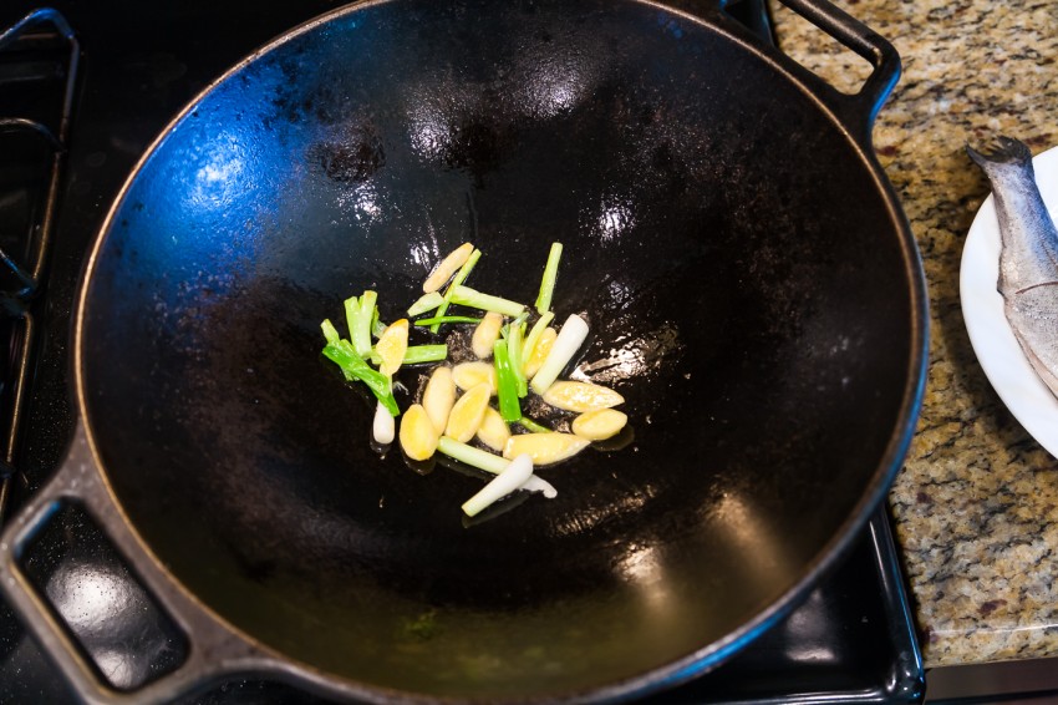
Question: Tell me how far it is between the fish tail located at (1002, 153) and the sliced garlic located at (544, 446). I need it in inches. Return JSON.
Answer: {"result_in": 10.0}

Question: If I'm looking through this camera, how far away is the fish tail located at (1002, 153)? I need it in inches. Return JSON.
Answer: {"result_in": 23.5}

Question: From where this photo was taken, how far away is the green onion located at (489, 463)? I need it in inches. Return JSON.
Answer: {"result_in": 22.1}

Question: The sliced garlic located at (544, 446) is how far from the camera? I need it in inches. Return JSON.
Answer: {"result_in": 22.1}

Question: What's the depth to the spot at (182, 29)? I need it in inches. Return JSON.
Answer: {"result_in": 28.3}

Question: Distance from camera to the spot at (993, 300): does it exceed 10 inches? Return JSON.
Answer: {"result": true}

